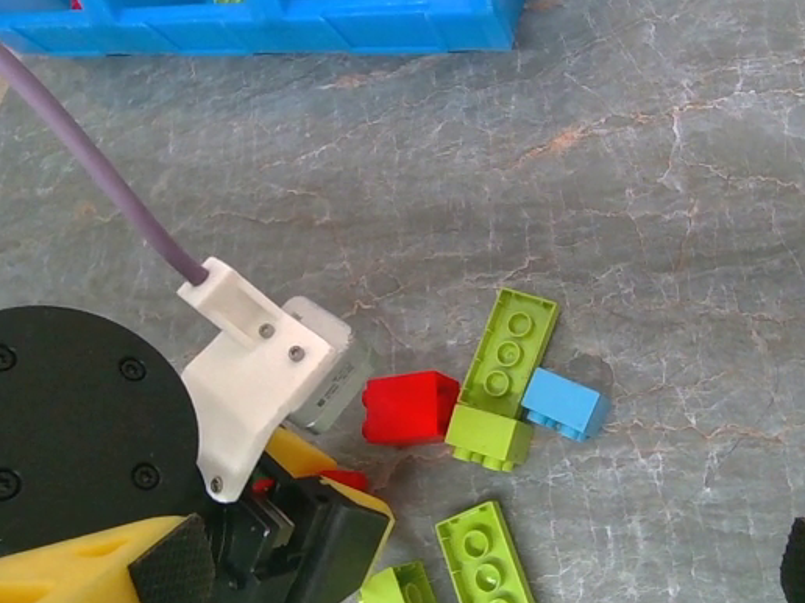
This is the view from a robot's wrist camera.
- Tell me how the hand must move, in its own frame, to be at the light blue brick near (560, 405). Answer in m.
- right: 0.030 m, down: 0.083 m and forward: 0.159 m
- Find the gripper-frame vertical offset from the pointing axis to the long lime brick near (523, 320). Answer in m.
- down: 0.067 m
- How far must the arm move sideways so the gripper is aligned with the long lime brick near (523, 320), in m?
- right: 0.015 m
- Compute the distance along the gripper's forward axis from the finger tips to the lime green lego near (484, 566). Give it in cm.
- 13.5 cm
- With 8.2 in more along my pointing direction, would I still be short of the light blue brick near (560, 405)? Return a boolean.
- false
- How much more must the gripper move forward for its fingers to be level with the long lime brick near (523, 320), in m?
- 0.213 m
